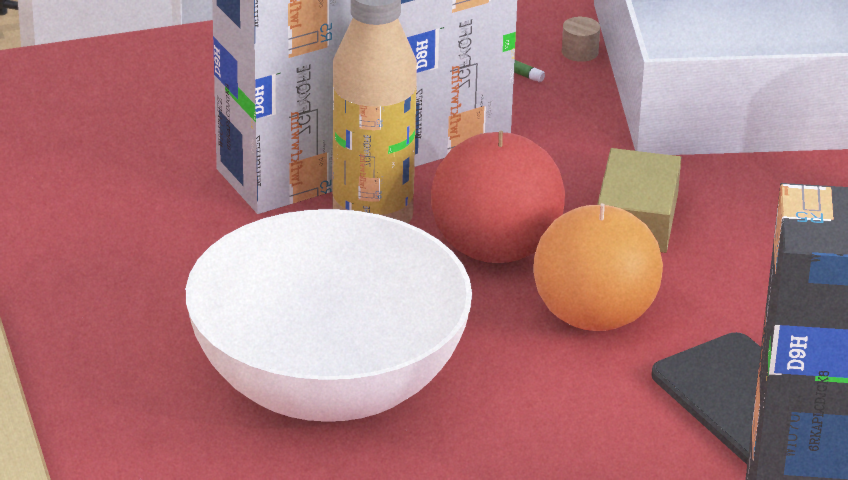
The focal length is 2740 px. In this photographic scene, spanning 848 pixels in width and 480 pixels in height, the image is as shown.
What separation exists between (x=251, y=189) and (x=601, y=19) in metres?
0.323

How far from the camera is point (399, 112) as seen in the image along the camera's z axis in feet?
5.399

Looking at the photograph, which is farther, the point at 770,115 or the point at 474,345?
the point at 770,115

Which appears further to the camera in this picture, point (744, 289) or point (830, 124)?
point (830, 124)

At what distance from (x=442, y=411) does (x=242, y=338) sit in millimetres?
125

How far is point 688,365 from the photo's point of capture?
1.578 metres

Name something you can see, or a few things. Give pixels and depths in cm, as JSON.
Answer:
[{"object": "bottle", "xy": [374, 113], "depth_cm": 164.0}, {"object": "bowl", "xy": [328, 311], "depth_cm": 160.8}]

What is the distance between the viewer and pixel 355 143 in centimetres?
165.5

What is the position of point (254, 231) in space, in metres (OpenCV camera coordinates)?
(-0.098, -0.005, 1.590)

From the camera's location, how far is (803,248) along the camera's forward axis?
4.324 ft

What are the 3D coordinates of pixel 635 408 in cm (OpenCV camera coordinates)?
(12.0, 9.6, 155.8)

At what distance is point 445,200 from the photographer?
1638 millimetres

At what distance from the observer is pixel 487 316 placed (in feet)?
5.335

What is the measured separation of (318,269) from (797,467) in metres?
0.348

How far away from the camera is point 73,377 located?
1.570m

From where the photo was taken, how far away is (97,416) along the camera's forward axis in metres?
1.542

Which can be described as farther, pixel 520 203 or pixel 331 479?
pixel 520 203

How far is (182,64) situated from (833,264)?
0.655 meters
